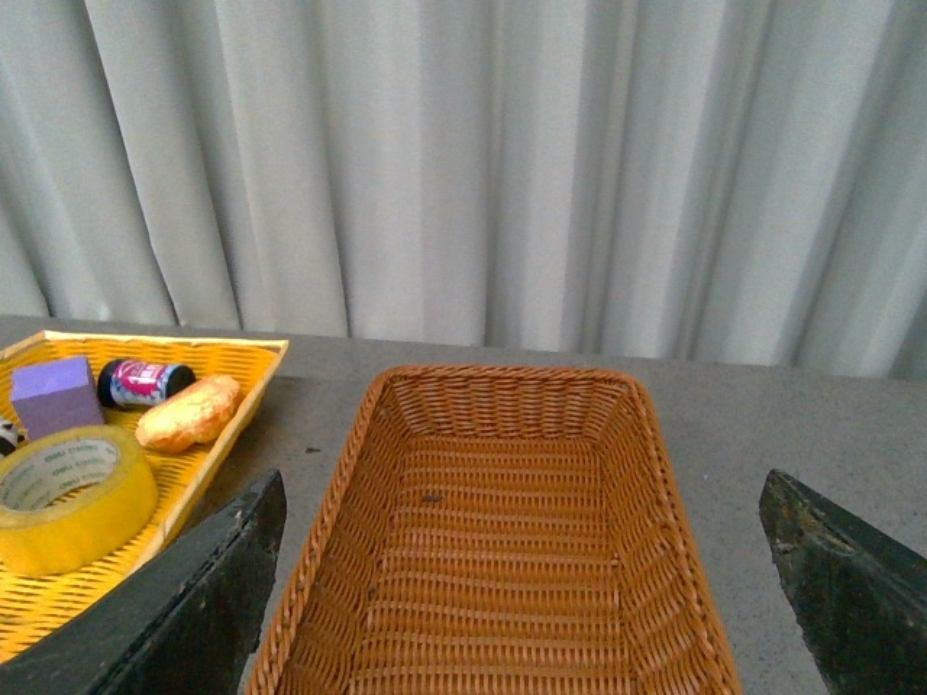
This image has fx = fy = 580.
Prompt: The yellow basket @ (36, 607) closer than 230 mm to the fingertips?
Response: No.

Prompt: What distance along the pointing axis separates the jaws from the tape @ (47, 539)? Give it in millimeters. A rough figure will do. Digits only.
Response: 205

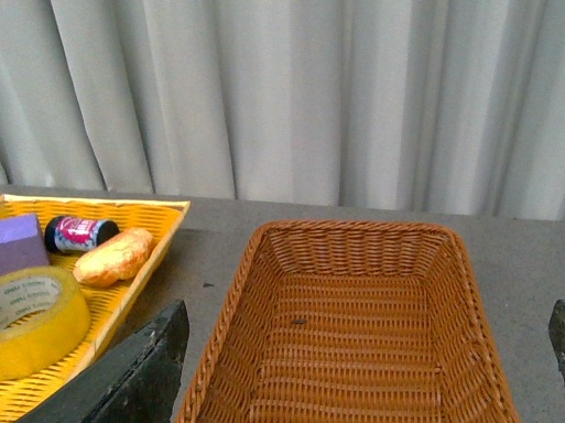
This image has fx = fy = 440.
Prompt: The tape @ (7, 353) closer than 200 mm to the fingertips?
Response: No.

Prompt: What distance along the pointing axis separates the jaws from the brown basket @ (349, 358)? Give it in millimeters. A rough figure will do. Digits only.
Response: 222

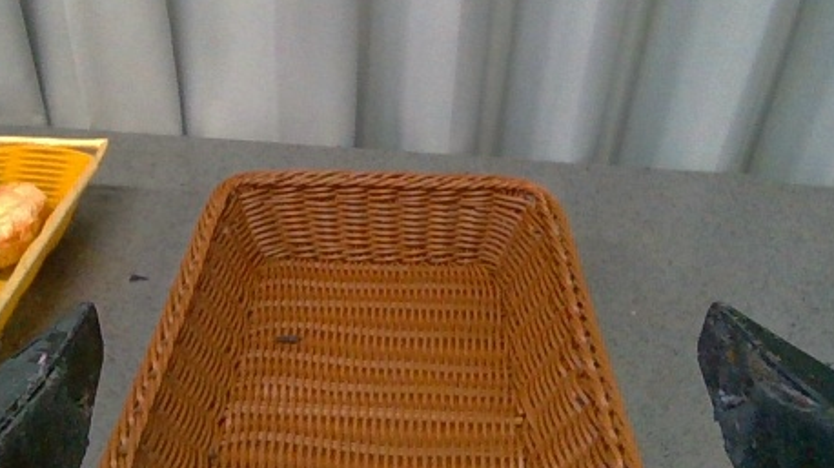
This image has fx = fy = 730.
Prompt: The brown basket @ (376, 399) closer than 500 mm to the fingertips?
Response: Yes.

